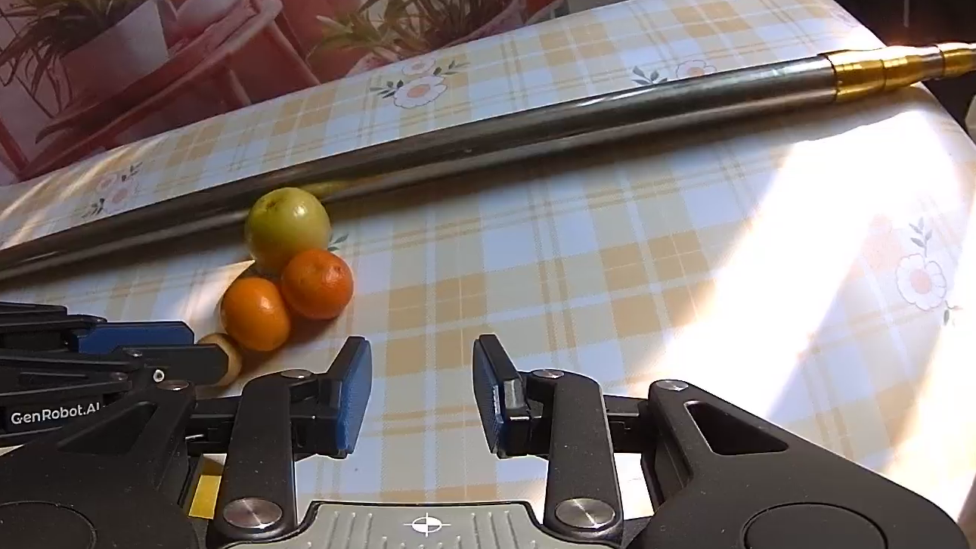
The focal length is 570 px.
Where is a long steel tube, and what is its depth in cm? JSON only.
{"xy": [733, 94], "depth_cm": 26.8}
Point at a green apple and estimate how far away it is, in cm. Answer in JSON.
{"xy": [288, 221], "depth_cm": 28.7}
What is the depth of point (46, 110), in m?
0.606
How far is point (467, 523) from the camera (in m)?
0.055
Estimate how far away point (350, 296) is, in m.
0.275
